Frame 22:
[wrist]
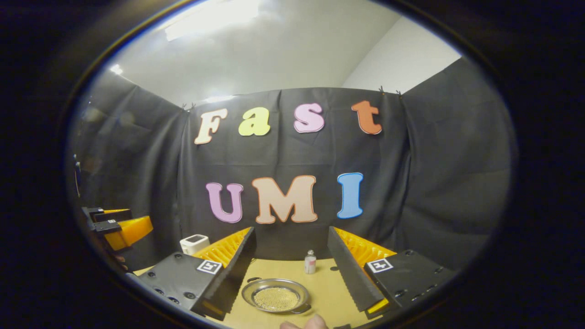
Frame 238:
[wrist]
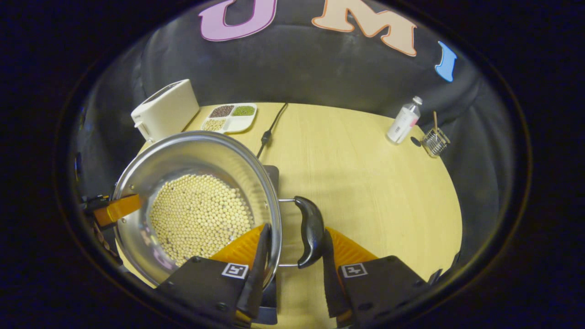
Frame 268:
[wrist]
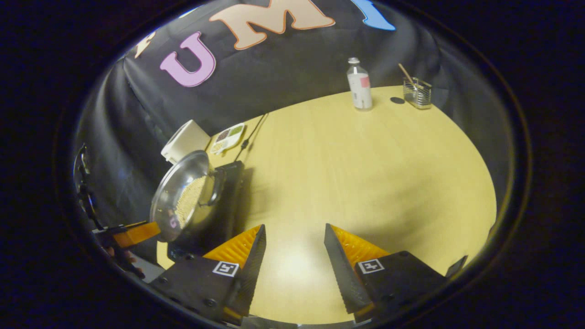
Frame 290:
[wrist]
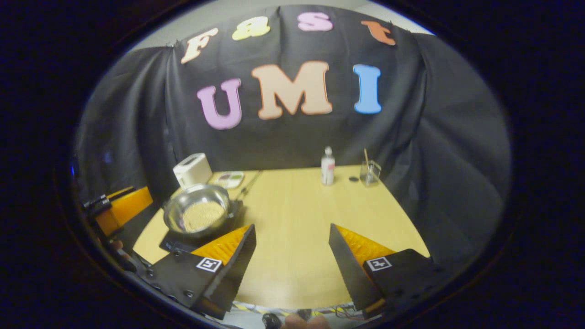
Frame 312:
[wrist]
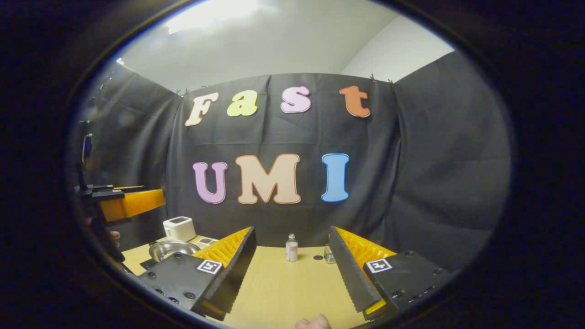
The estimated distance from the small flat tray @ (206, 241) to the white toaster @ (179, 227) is 20 centimeters.
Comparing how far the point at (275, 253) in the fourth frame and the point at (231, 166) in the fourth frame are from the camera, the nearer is the point at (275, 253) in the fourth frame.
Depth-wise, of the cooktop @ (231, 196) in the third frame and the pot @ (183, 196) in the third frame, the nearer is the cooktop.
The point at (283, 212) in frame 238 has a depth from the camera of 25 centimeters.
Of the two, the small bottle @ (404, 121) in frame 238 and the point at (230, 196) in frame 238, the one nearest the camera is the point at (230, 196) in frame 238.
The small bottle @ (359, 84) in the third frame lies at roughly 31 centimeters from the camera.
